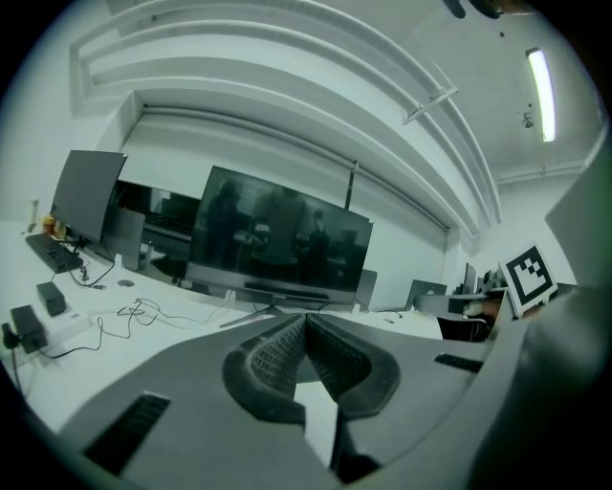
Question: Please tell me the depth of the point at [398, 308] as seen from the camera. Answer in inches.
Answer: 51.1

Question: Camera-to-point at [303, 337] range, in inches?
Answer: 3.8

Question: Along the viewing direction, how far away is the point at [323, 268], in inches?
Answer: 20.2

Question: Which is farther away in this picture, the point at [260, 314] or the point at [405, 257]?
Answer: point at [405, 257]

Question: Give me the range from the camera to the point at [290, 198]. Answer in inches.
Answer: 18.2

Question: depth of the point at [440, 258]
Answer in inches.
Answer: 63.9

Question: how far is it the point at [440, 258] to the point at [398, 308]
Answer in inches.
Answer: 43.0

